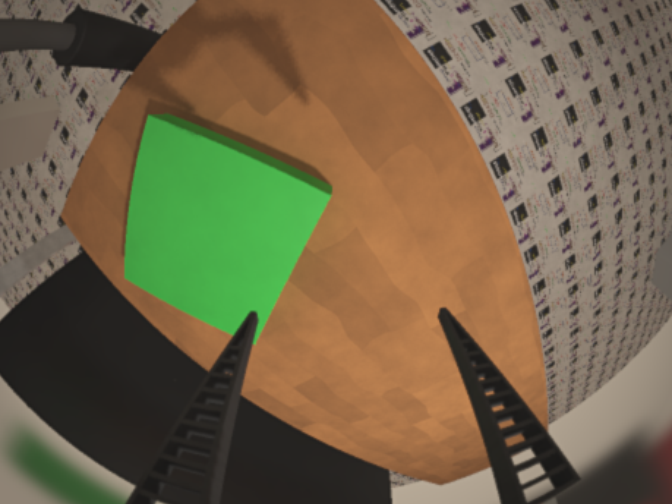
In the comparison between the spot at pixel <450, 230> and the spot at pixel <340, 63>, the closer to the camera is the spot at pixel <340, 63>.
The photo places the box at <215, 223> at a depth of 25.4 cm.
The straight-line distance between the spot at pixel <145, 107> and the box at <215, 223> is 17.6 cm.
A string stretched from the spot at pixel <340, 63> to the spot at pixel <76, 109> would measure 166.2 cm.
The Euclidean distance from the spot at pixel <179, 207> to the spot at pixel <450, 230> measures 30.5 cm.
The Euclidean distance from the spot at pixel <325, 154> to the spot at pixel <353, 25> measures 14.2 cm.
